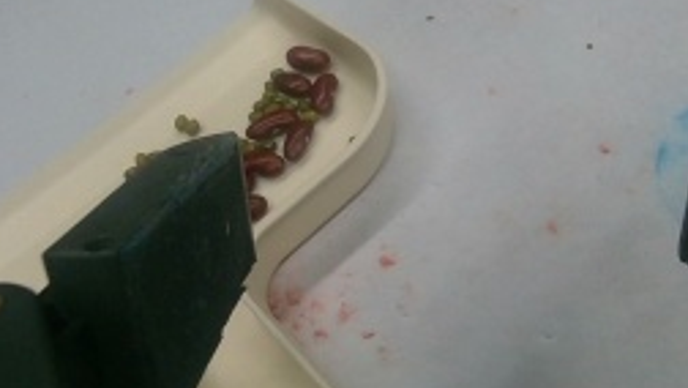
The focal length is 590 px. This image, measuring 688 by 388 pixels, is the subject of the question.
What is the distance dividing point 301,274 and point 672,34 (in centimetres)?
13.6

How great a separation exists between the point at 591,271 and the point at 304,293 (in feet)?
0.25

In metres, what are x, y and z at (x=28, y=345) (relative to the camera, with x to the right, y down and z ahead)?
(-0.033, 0.016, 0.068)

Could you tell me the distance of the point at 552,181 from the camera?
0.16m

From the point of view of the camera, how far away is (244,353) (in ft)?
0.53

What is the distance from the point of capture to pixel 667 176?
14.8 centimetres

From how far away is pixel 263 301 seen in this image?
164 mm

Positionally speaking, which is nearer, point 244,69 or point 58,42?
point 244,69

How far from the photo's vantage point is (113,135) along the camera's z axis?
0.751 feet

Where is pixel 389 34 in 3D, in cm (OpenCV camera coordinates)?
(1.7, -5.7, 21.4)

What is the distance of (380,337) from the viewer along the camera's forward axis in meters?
0.15

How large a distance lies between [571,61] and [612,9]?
0.03 meters

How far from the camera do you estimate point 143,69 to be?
0.25 m

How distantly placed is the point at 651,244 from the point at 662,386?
0.118 feet

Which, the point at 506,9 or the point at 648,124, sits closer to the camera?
the point at 648,124

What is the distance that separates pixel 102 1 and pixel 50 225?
0.12 metres

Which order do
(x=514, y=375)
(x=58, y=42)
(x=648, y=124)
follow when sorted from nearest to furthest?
(x=514, y=375)
(x=648, y=124)
(x=58, y=42)

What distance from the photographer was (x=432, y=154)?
178 millimetres

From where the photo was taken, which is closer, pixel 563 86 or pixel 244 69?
pixel 563 86

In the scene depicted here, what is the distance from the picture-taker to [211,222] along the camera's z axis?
0.09 meters

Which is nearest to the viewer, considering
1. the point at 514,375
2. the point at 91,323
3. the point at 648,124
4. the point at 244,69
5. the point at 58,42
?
the point at 91,323

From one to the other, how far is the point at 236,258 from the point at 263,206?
82 millimetres

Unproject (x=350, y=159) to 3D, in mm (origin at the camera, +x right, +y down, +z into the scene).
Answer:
(3, -9, 167)
